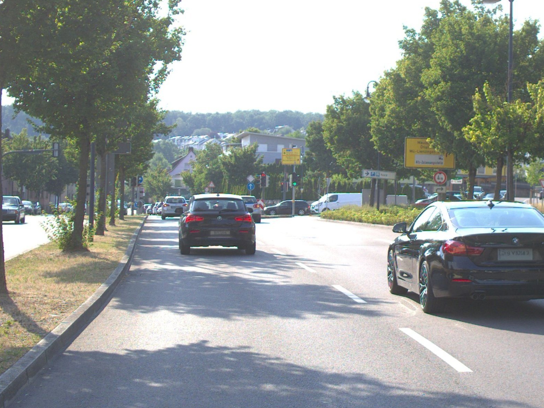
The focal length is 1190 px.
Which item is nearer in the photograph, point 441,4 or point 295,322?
point 295,322

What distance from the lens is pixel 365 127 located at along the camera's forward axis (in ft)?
216

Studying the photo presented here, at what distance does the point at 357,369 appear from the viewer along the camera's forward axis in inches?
394

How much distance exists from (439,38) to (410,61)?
1.85m

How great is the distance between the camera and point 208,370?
9907 mm

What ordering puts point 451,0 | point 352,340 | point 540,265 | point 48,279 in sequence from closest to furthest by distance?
point 352,340 < point 540,265 < point 48,279 < point 451,0

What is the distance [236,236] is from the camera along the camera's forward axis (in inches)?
1054

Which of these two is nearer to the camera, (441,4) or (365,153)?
(441,4)

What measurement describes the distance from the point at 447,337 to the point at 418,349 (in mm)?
1439

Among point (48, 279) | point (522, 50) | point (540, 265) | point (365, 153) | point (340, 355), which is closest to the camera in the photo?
point (340, 355)

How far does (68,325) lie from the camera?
39.9 ft

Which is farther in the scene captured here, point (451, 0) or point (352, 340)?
point (451, 0)

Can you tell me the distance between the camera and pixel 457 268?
1334cm

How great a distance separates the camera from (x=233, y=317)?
14.1 m

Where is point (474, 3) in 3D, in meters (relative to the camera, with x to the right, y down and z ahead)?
(7.87, -7.74, 45.97)

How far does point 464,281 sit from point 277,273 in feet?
27.6

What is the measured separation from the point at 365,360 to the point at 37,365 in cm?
302

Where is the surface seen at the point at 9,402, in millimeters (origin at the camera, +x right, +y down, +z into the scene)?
(-1757, 1321, 7973)

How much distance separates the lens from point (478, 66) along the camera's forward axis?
35921 mm

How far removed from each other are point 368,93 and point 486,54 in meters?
31.9

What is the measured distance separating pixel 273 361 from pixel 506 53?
26383 millimetres

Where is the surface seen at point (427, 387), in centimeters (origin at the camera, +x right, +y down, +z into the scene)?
(120, 141, 914)

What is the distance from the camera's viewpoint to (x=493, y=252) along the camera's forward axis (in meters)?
13.3
